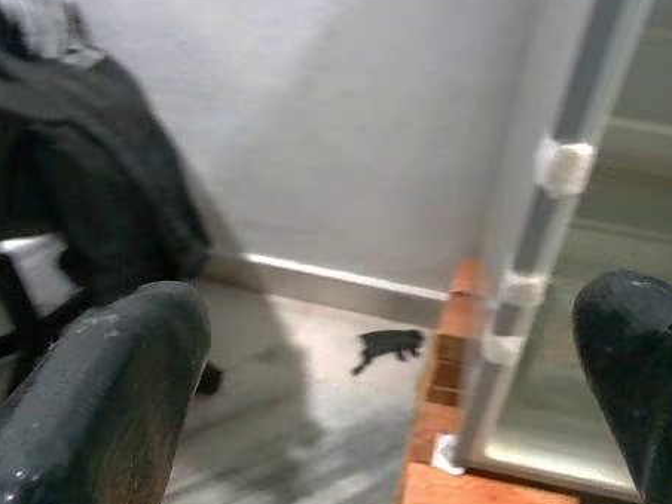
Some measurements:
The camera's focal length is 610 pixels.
Question: Need depth of the surface at x=574, y=113 from the camera.
1: 638 mm 2: 405 mm
Answer: 2

Question: Guess how far the surface at x=228, y=104 is from the lens.
1: 985 mm 2: 3800 mm 3: 7465 mm 4: 1934 mm
Answer: 1

Question: Which lies at the greater depth: the surface at x=418, y=188 or the surface at x=527, y=195?
1: the surface at x=418, y=188 2: the surface at x=527, y=195
Answer: 1

Question: In this picture, how far from the camera is the surface at x=583, y=293?
1: 100 mm 2: 54 mm
Answer: 1

Question: If I'm looking through this camera, how far away is the surface at x=289, y=414?
1: 986 mm 2: 1888 mm
Answer: 1

Question: The surface at x=40, y=329 — depth?
1: 1997 mm 2: 978 mm
Answer: 2

